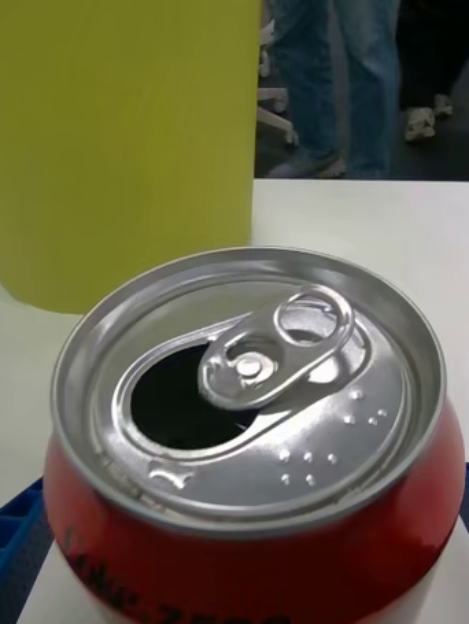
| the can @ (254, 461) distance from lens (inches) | 3 |
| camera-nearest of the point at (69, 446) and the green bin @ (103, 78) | point at (69, 446) |
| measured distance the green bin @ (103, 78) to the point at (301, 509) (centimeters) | 19 |
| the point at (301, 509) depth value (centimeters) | 6 |
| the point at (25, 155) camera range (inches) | 9 |
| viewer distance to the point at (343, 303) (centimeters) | 8 |
